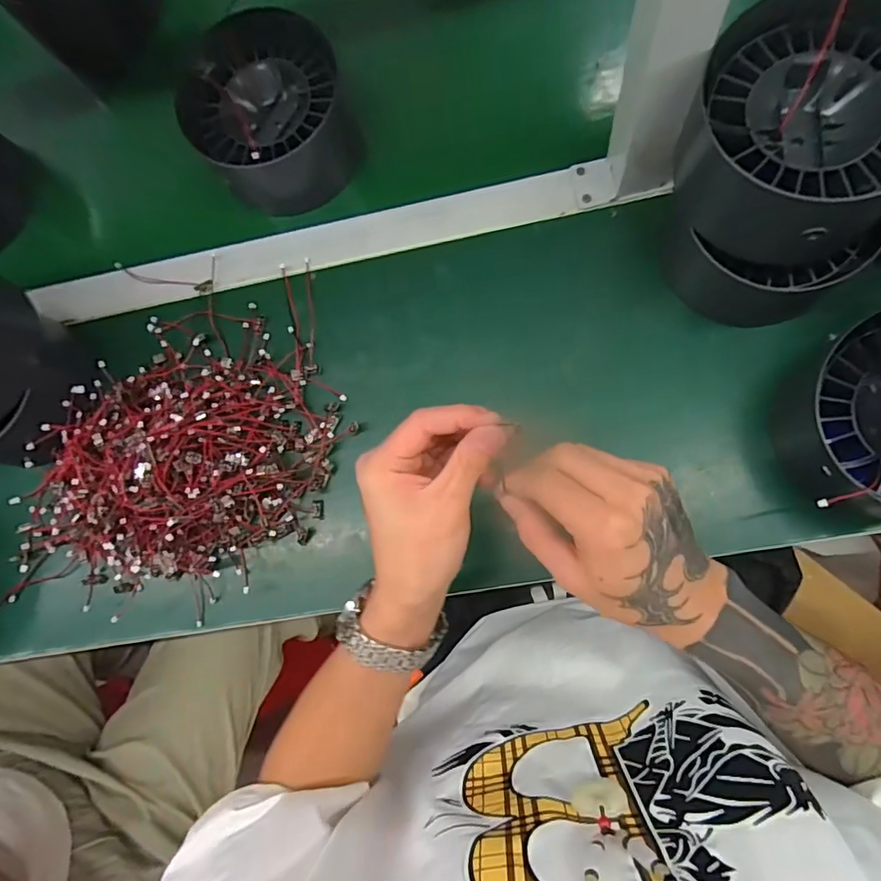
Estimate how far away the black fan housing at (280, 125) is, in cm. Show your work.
Opposite edges: (271, 7), (271, 216)
Physical span ≈ 18.6 cm
Span in pixels = 216 − 7 = 209 px
Focal length ≈ 510 px
Depth = focal length × physical span ÷ span in pixels = 510 × 18.6 ÷ 209 = 45.4 cm
